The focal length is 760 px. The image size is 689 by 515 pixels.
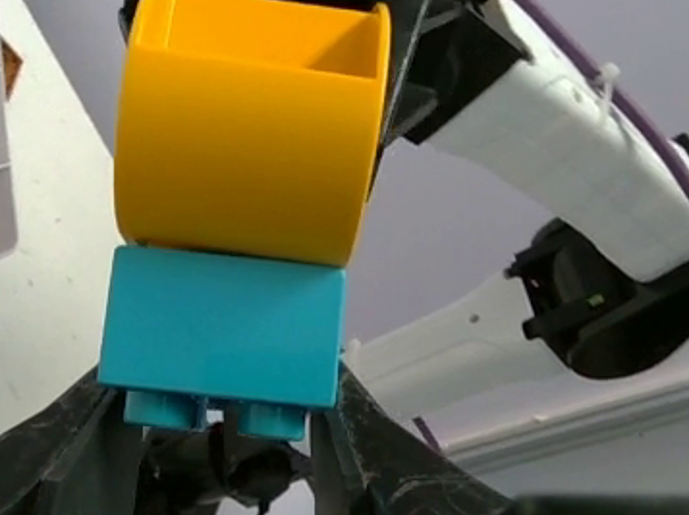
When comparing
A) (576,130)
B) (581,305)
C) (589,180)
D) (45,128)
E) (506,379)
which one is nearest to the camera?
(576,130)

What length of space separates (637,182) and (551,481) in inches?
25.58

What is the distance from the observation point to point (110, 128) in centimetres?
79.9

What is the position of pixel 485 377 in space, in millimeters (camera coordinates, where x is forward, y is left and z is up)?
(505, -90, -78)

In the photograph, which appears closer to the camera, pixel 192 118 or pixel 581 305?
pixel 192 118

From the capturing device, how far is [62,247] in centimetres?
61.6

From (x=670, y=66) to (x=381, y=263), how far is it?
0.334m

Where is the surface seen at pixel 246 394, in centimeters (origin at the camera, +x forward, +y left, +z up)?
(9.9, 1.3, -1.8)

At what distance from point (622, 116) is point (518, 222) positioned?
44.5 centimetres

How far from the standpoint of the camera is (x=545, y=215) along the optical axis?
2.671 ft

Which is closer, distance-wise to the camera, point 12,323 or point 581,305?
point 581,305

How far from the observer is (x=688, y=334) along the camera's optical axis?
45.7 cm

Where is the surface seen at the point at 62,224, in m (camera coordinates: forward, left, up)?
(0.629, 0.242, 0.028)

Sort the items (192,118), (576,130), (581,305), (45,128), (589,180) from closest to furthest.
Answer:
(192,118) → (576,130) → (589,180) → (581,305) → (45,128)

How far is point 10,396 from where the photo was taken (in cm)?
49.2

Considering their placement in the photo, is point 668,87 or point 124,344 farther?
point 668,87

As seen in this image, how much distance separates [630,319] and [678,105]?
38.5cm

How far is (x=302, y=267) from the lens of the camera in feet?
0.343

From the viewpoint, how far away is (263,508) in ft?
1.969

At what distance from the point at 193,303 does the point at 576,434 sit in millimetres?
888

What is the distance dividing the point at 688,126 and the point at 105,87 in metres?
0.580

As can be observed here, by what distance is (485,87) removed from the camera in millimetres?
321

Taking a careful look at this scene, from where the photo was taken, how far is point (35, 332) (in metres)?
0.542
